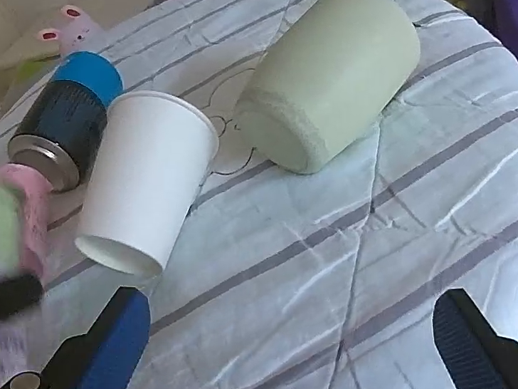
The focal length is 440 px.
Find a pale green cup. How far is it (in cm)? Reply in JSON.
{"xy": [334, 78], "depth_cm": 22.5}
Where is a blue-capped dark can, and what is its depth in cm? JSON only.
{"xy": [70, 120], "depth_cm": 30.0}
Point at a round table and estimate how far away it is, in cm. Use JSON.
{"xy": [368, 298], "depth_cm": 19.3}
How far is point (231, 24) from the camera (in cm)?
42.0
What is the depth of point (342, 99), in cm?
22.7
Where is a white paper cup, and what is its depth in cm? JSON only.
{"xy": [147, 177], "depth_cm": 22.0}
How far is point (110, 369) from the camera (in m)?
0.087
